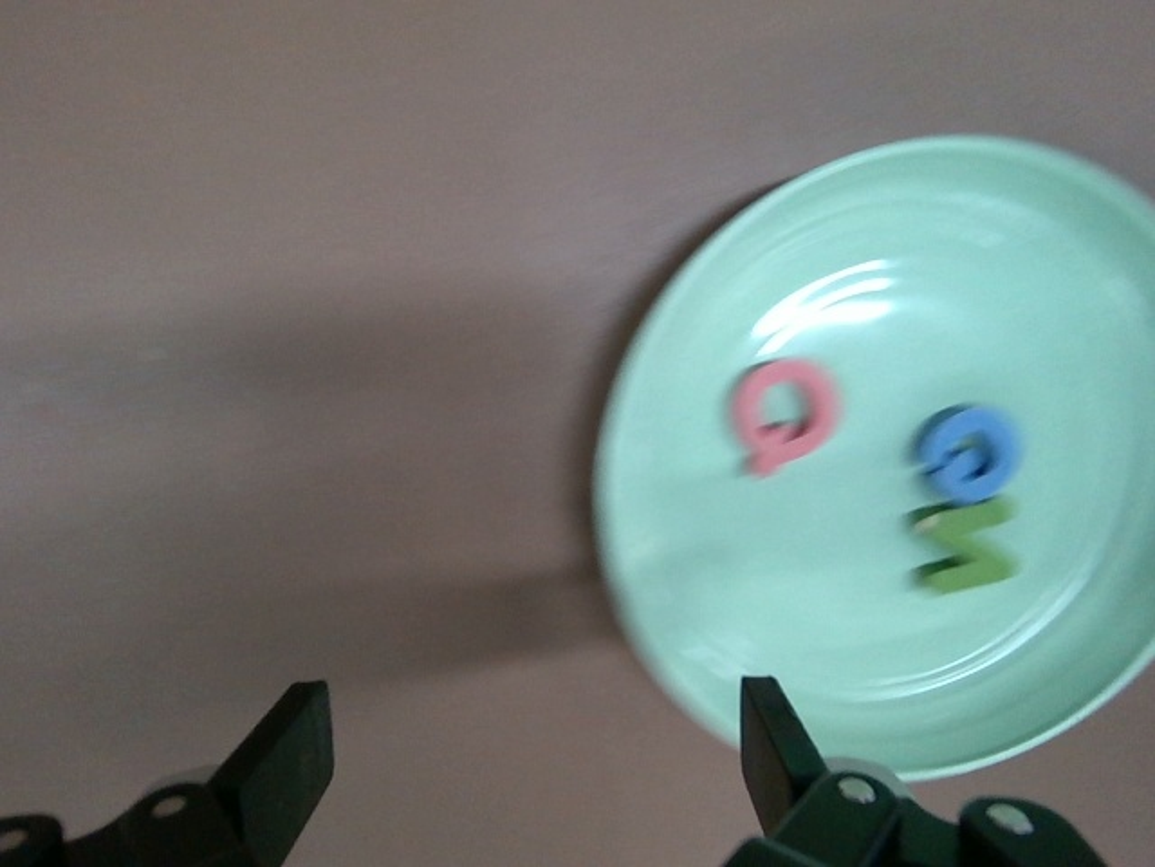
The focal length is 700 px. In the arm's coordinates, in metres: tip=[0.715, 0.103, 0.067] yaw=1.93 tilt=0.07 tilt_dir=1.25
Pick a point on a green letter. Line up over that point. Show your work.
Green letter: at (966, 546)
Where the gripper would land: (536, 586)
Gap right in the image ≈ 0.143 m
Gap up in the image ≈ 0.010 m
Image right, in the arm's axes = (cos(yaw), sin(yaw)) = (cos(1.93), sin(1.93)) = (-0.352, 0.936)
Image up, in the arm's axes = (-sin(yaw), cos(yaw)) = (-0.936, -0.352)
Move = gap right · image right + gap up · image up = 0.143 · (-0.352, 0.936) + 0.010 · (-0.936, -0.352) = (-0.060, 0.130) m
New position = tip + move = (0.715, 0.103) + (-0.060, 0.130) = (0.655, 0.233) m
Length of the move = √((-0.060)² + 0.130²) = 0.143 m
Lined up before moving (within 0.02 m)? 0.143 ≥ 0.02, so no
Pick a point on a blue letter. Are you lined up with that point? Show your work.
Blue letter: at (966, 448)
Where the gripper would land: (536, 586)
Gap right in the image ≈ 0.140 m
Gap up in the image ≈ 0.043 m
Image right, in the arm's axes = (cos(yaw), sin(yaw)) = (cos(1.93), sin(1.93)) = (-0.352, 0.936)
Image up, in the arm's axes = (-sin(yaw), cos(yaw)) = (-0.936, -0.352)
Move = gap right · image right + gap up · image up = 0.140 · (-0.352, 0.936) + 0.043 · (-0.936, -0.352) = (-0.090, 0.116) m
New position = tip + move = (0.715, 0.103) + (-0.090, 0.116) = (0.625, 0.219) m
Length of the move = √((-0.090)² + 0.116²) = 0.147 m
Lined up (within 0.02 m)? 0.147 ≥ 0.02, so no
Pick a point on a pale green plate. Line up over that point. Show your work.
Pale green plate: at (901, 271)
Where the gripper would land: (536, 586)
Gap right in the image ≈ 0.114 m
Gap up in the image ≈ 0.099 m
Image right, in the arm's axes = (cos(yaw), sin(yaw)) = (cos(1.93), sin(1.93)) = (-0.352, 0.936)
Image up, in the arm's axes = (-sin(yaw), cos(yaw)) = (-0.936, -0.352)
Move = gap right · image right + gap up · image up = 0.114 · (-0.352, 0.936) + 0.099 · (-0.936, -0.352) = (-0.133, 0.072) m
New position = tip + move = (0.715, 0.103) + (-0.133, 0.072) = (0.582, 0.175) m
Length of the move = √((-0.133)² + 0.072²) = 0.151 m
Lined up before moving (within 0.02 m)? 0.151 ≥ 0.02, so no
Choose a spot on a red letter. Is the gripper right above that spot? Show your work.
Red letter: at (787, 412)
Where the gripper would land: (536, 586)
Gap right in the image ≈ 0.081 m
Gap up in the image ≈ 0.056 m
Image right, in the arm's axes = (cos(yaw), sin(yaw)) = (cos(1.93), sin(1.93)) = (-0.352, 0.936)
Image up, in the arm's axes = (-sin(yaw), cos(yaw)) = (-0.936, -0.352)
Move = gap right · image right + gap up · image up = 0.081 · (-0.352, 0.936) + 0.056 · (-0.936, -0.352) = (-0.081, 0.056) m
New position = tip + move = (0.715, 0.103) + (-0.081, 0.056) = (0.634, 0.159) m
Length of the move = √((-0.081)² + 0.056²) = 0.098 m
Lined up (within 0.02 m)? 0.098 ≥ 0.02, so no
